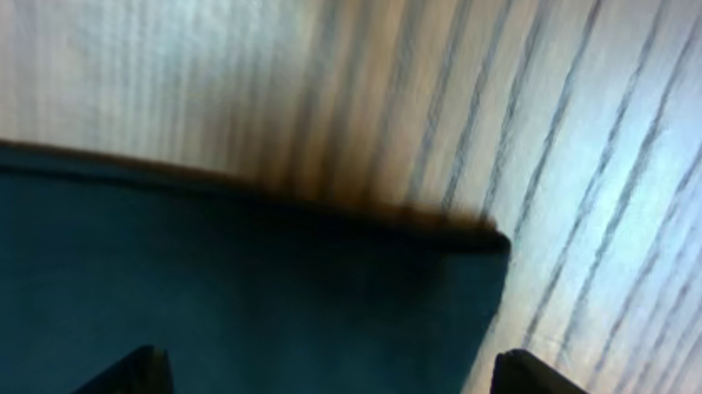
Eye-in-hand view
How far are the fingers' ends from the dark fabric at (5, 262)?
A: 4.9 centimeters
B: 8.5 centimeters
C: 14.9 centimeters
B
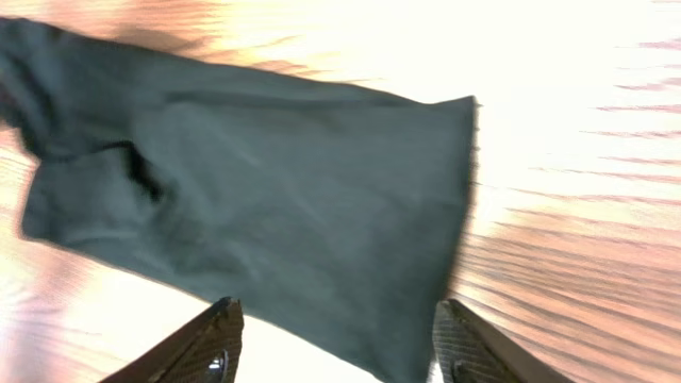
How far are the fingers' ends from the dark fabric at (261, 186)?
A: 15.1 centimeters
B: 9.3 centimeters
A
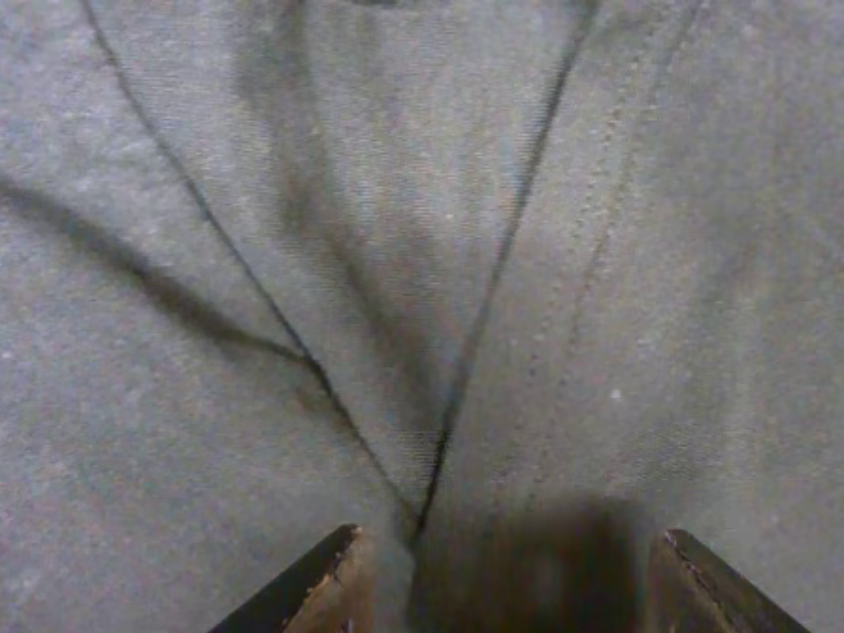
How far are the fingers' ends from the dark fabric at (415, 270)?
A: 19.2 centimeters
B: 6.0 centimeters
C: 10.7 centimeters
B
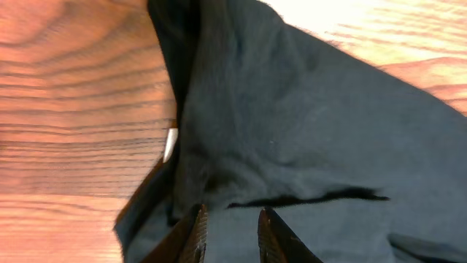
How far are the fingers' ends from the dark fabric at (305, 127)?
A: 6.3 centimeters
B: 9.1 centimeters
B
